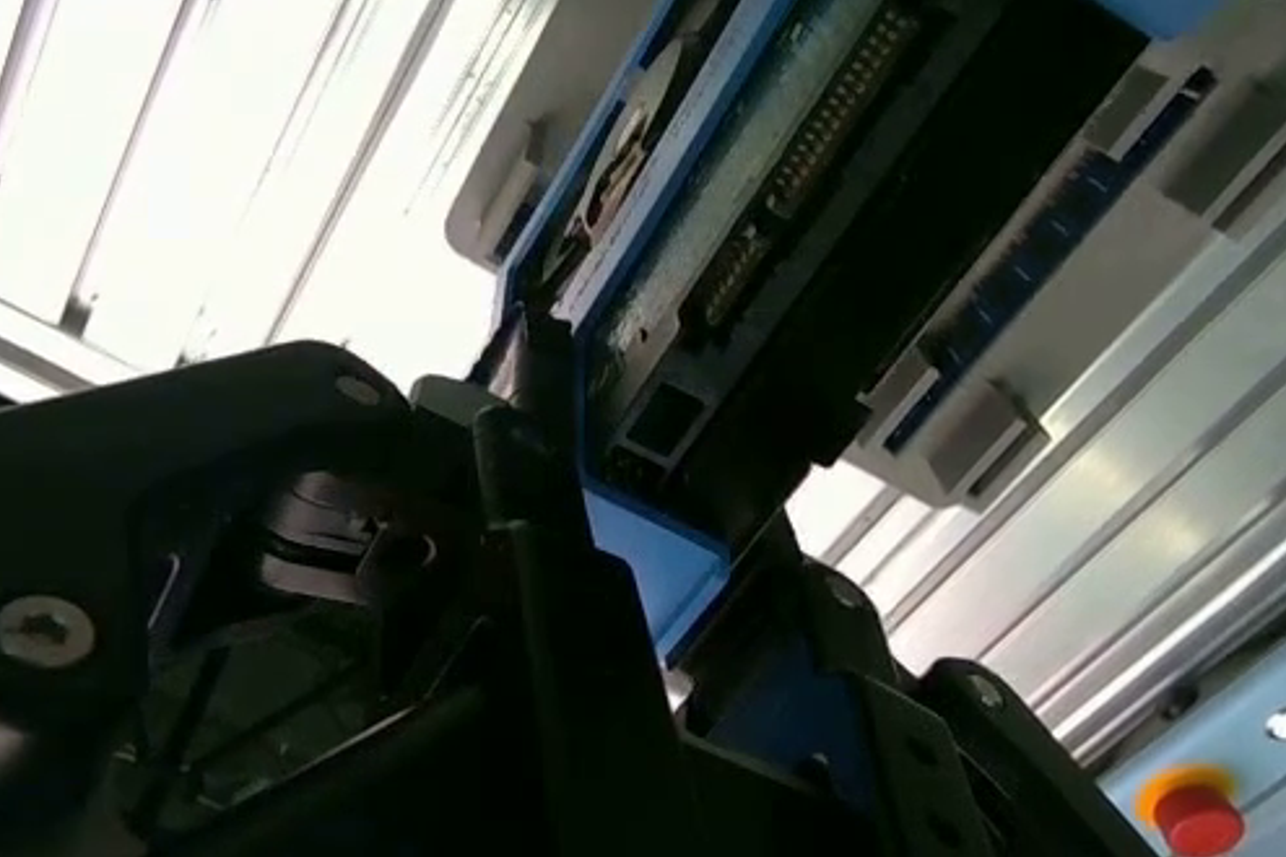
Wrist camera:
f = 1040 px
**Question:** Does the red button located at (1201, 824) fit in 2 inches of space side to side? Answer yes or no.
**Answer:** yes

